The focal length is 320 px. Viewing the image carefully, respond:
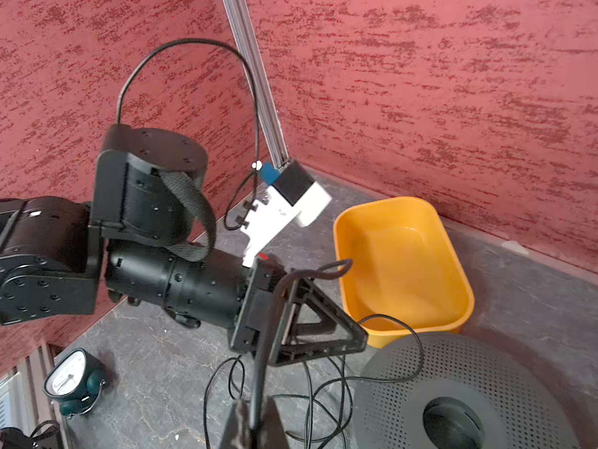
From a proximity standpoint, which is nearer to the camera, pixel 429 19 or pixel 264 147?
pixel 429 19

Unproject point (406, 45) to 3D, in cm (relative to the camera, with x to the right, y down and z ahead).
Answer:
(15.0, -24.2, 51.1)

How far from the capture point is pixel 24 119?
494 millimetres

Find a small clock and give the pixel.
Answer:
[71, 379]

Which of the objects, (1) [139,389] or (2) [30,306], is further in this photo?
(1) [139,389]

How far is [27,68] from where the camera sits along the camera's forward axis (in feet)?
1.566

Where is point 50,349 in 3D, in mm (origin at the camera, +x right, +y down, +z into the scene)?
(-556, 262, 637)

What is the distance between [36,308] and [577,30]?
0.545m

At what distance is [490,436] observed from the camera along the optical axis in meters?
0.354

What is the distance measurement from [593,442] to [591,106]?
33.8 centimetres

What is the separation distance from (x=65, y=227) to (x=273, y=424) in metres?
0.204

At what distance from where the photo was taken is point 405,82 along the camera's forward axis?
0.551 meters

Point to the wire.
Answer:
[260, 364]

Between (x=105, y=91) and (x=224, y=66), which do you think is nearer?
(x=105, y=91)

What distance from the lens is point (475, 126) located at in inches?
20.39

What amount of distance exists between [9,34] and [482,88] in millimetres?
698

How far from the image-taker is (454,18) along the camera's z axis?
449 millimetres

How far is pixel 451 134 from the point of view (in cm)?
55.0

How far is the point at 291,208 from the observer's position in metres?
0.276
